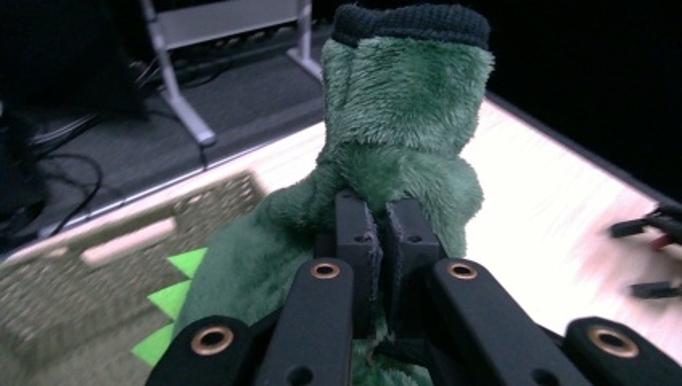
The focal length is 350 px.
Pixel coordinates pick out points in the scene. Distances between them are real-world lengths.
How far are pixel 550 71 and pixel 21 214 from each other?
1.80 meters

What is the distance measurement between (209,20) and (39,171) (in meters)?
0.94

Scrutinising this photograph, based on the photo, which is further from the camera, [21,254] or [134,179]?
[134,179]

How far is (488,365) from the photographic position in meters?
0.05

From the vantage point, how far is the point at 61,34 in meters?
1.21

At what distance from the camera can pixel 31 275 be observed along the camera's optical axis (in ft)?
0.98

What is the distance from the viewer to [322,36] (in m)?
2.29

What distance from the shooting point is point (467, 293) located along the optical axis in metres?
0.07

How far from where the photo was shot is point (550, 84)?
1090 mm

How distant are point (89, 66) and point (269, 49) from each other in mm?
1038

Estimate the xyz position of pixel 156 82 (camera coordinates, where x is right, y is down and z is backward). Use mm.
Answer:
(-931, -559, -1754)

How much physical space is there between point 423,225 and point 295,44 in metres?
2.29

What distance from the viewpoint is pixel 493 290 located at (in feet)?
0.21

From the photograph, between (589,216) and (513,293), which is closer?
(513,293)

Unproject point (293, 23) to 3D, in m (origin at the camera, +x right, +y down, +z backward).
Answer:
(-0.310, -1.107, -2.264)

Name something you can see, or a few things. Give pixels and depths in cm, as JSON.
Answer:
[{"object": "green fabric", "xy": [402, 121], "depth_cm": 10.4}]

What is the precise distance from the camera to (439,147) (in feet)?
0.35
